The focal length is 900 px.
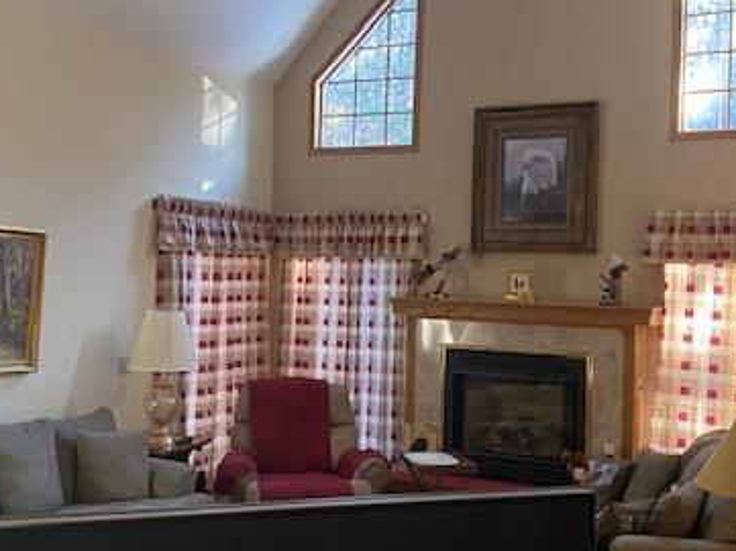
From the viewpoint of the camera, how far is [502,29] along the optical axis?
7094mm

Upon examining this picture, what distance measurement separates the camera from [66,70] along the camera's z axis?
5.88 meters

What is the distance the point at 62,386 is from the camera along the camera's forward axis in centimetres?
589

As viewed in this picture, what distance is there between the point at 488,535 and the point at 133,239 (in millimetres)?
5613

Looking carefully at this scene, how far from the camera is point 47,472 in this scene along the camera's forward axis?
5.05 m

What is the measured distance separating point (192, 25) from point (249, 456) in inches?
124

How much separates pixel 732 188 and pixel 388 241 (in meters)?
2.63

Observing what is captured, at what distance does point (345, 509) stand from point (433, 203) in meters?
6.33

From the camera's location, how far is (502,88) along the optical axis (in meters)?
7.10

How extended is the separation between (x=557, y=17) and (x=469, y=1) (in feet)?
2.47

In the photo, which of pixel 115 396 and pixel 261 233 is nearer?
pixel 115 396

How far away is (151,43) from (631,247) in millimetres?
3801

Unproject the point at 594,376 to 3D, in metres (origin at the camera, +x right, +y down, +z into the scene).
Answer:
(1.64, 0.73, 6.50)

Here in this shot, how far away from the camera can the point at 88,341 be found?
6.09 m

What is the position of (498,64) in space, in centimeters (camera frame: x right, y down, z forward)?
(103, -167, 711)

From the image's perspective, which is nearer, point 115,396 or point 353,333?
point 115,396

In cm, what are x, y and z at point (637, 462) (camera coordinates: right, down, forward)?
(163, 113, 545)

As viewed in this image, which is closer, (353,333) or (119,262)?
(119,262)

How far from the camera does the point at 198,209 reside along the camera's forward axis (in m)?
6.91

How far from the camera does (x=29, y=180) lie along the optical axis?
562 centimetres

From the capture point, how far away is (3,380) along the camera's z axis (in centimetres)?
547
